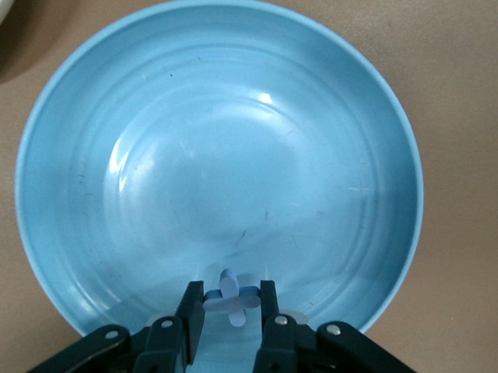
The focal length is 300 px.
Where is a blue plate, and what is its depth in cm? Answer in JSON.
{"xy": [219, 155], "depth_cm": 16.3}
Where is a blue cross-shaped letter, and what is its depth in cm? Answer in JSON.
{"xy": [231, 298], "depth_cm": 15.0}
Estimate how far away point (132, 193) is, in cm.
16.6
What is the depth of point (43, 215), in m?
0.154
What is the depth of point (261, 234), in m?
0.172
